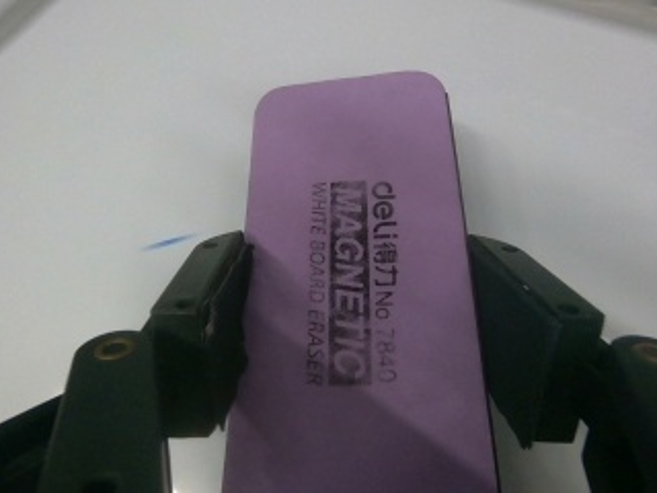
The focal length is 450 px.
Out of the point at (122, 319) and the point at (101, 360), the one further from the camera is the point at (122, 319).
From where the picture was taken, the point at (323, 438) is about 75 mm away.
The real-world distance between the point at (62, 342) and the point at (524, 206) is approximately 142 mm.
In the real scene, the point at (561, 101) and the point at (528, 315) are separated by 98 mm, point to point.
